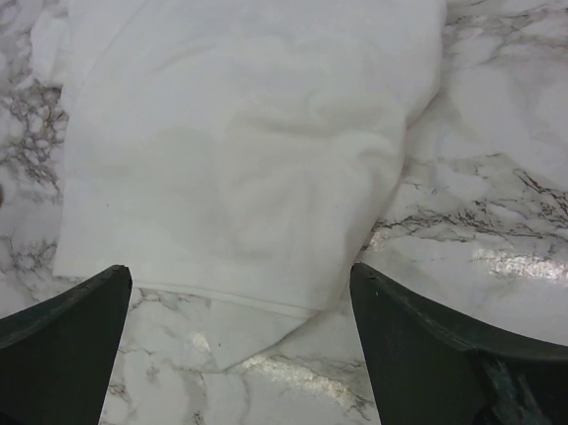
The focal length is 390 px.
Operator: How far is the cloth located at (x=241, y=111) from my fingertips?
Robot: around 18.0 cm
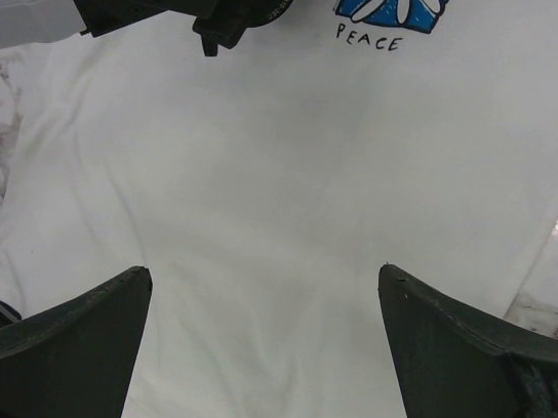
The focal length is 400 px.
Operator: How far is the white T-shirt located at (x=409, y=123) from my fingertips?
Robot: around 17.2 cm
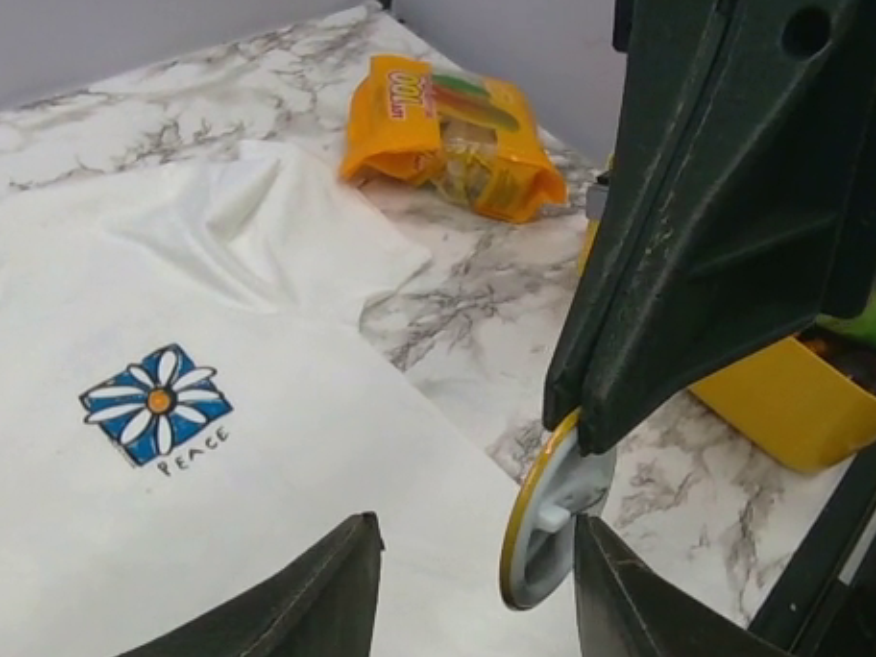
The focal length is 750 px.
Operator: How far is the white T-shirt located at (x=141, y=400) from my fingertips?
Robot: around 42.2 cm
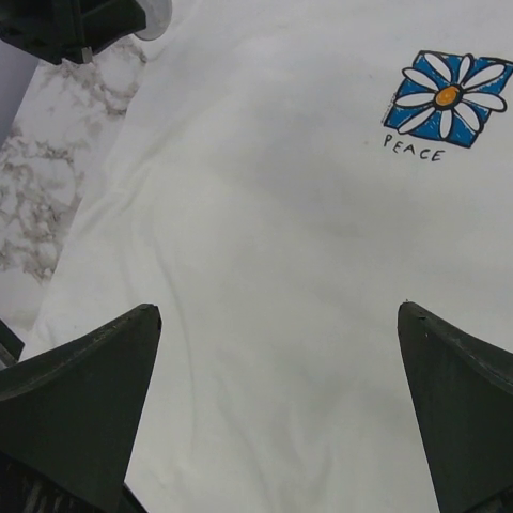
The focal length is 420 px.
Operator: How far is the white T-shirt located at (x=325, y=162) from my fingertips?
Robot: around 23.1 cm
